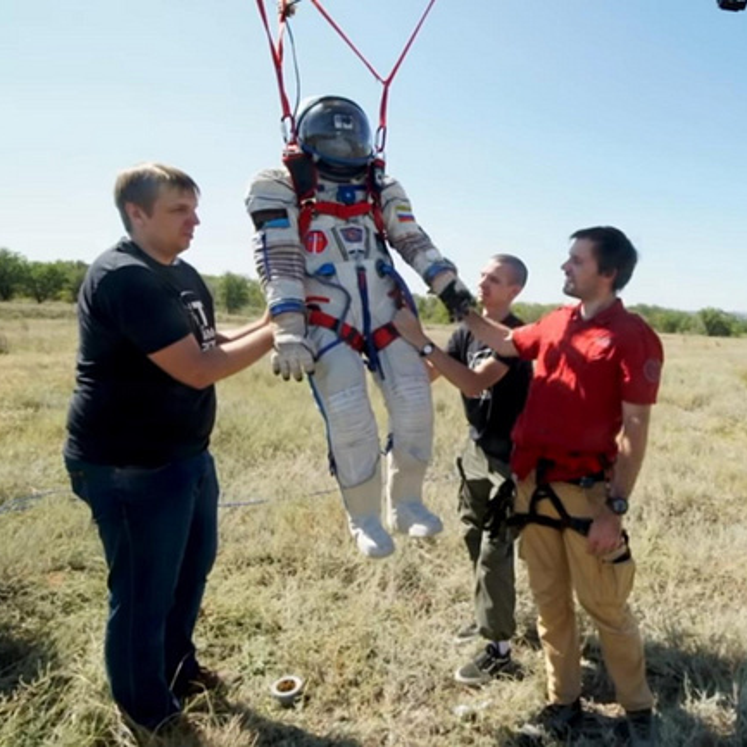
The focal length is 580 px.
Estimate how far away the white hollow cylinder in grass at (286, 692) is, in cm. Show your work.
Endpoints: (269, 690), (303, 690)
Physical size ≈ 19.9 cm
Size in the image = 303 − 269 = 34 px
Depth = focal length × physical size / size in the image = 580 × 19.9 / 34 = 339.5 cm
